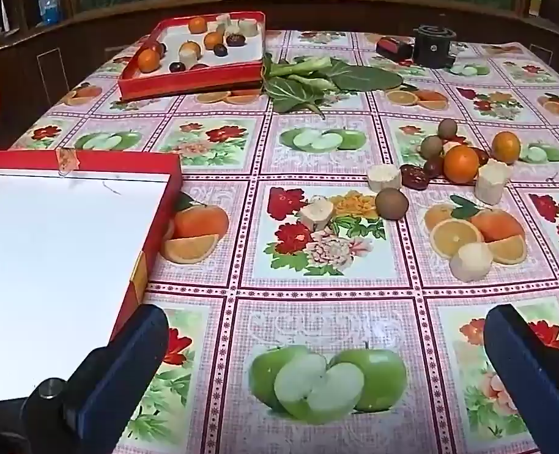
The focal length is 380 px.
Q1. how far between the empty red tray at (25, 272) and the point at (331, 273)
Roughly is fine.
A1. 9 in.

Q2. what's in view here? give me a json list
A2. ["red-rimmed trays", "orange fruits", "brown round fruits", "pale cut chunks", "leafy greens", "patterned tablecloth", "small black object", "gripper fingers"]

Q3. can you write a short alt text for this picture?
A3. a gripper's view of a table with a fruit-and-flower patterned tablecloth, loose fruit, leafy greens and two red-rimmed trays.

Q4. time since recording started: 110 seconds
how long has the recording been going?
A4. it's been going for 110 seconds.

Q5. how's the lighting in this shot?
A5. the table is brightly lit, with some shiny glare on the tablecloth, while the background edges are darker.

